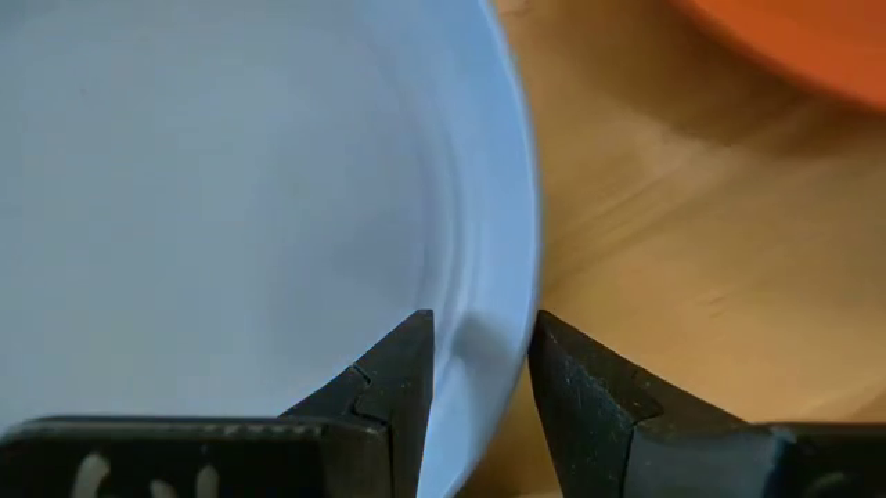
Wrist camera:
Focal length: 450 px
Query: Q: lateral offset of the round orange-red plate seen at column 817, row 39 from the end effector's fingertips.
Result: 6.5 centimetres to the right
